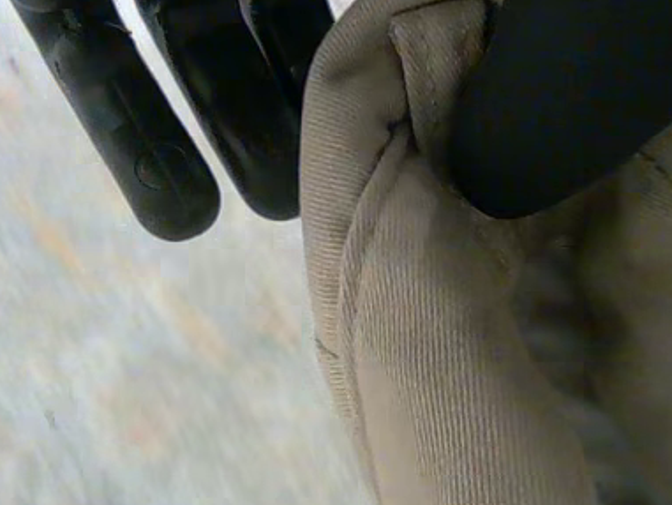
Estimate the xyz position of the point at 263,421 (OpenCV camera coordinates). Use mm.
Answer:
(-61, 143, 599)

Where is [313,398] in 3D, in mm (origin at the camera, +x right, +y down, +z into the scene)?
(-19, 124, 599)

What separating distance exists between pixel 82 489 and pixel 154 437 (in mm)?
74

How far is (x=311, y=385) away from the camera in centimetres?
60.0

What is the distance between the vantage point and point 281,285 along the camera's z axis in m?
0.612

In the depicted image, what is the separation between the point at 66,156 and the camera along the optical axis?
62.7 cm

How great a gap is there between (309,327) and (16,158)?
0.304m

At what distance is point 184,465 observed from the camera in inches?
23.45

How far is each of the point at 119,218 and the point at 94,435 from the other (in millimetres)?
187

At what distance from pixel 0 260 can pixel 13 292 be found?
0.100 ft

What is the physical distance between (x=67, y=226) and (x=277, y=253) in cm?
18.8

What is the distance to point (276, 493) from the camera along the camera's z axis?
59.1 cm

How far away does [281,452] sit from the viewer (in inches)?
23.43

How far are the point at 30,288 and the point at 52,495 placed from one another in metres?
0.176

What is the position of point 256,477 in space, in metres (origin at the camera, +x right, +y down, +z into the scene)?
(-0.066, 0.189, 0.593)

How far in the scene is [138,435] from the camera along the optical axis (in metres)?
0.599

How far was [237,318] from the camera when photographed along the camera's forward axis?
0.609 metres

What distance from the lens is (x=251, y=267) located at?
61.4cm
